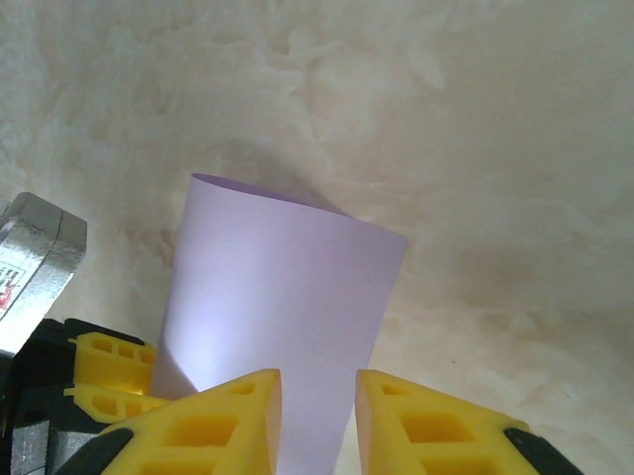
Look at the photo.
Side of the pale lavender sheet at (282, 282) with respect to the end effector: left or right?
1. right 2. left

2

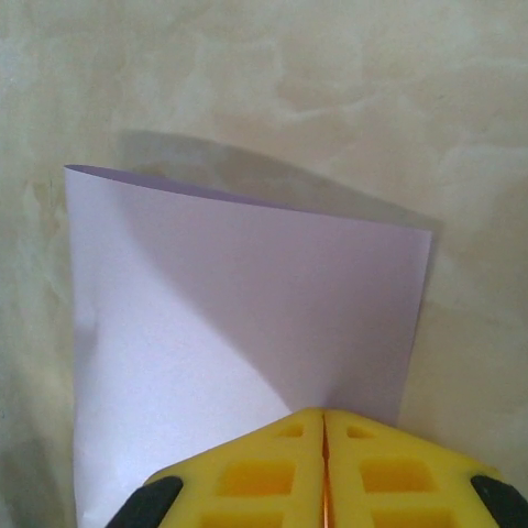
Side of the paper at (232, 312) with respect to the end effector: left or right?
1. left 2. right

1

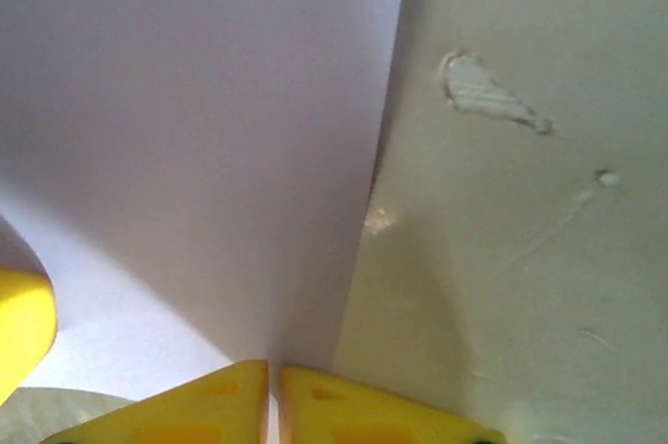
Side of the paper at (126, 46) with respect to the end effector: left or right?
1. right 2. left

2

